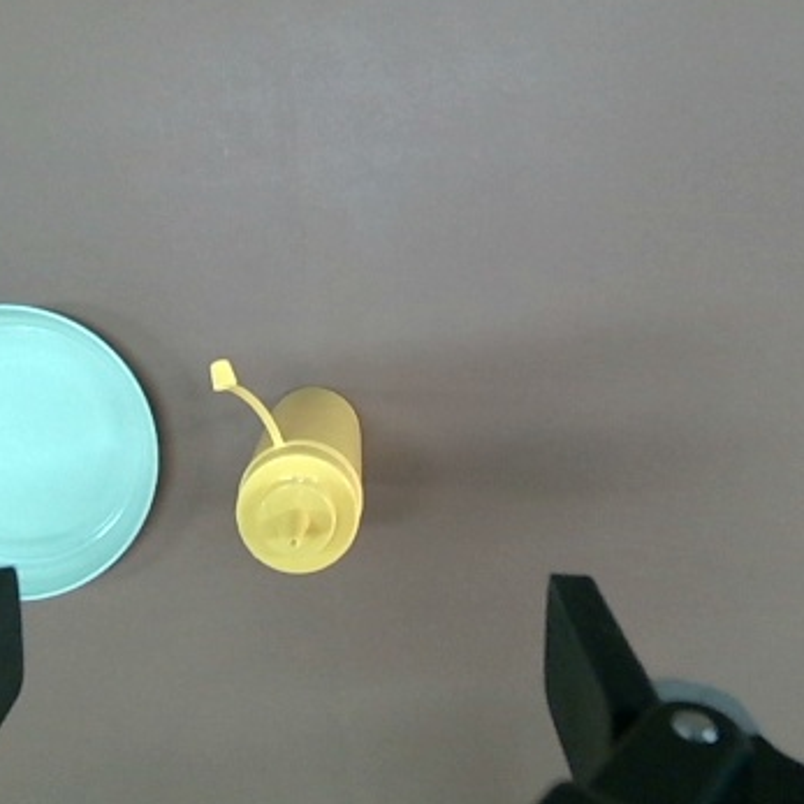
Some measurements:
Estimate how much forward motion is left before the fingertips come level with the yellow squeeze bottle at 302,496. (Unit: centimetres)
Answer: 26.3 centimetres
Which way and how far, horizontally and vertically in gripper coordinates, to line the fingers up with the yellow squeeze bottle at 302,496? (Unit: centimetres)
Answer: left: 1.0 centimetres; down: 8.1 centimetres
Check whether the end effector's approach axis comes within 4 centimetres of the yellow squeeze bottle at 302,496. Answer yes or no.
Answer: no
